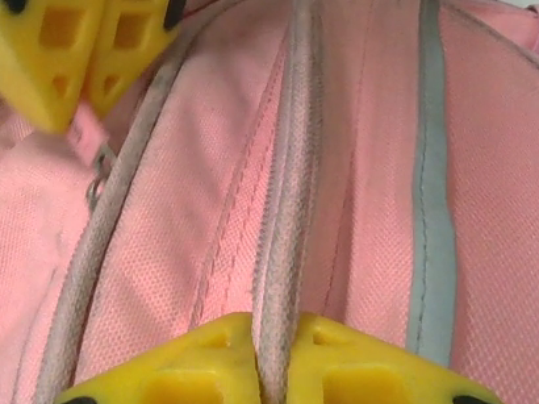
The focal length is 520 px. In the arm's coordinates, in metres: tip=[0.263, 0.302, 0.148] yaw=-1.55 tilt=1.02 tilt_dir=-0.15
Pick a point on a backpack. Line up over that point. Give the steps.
Backpack: at (284, 225)
Spot straight below the gripper: (268, 342)
Gap right in the picture ≈ -0.001 m
Gap up in the picture ≈ 0.016 m
Picture right, in the arm's axes = (cos(yaw), sin(yaw)) = (cos(-1.55), sin(-1.55)) = (0.021, -1.000)
Picture up, in the arm's axes = (-sin(yaw), cos(yaw)) = (1.000, 0.021)
Move = gap right · picture right + gap up · picture up = -0.001 · (0.021, -1.000) + 0.016 · (1.000, 0.021) = (0.016, 0.001) m
Goal = tip + move = (0.263, 0.302) + (0.016, 0.001) = (0.279, 0.303) m
Distance to move = √(0.016² + 0.001²) = 0.016 m
Lined up already (within 0.02 m)? 0.016 < 0.02, so yes
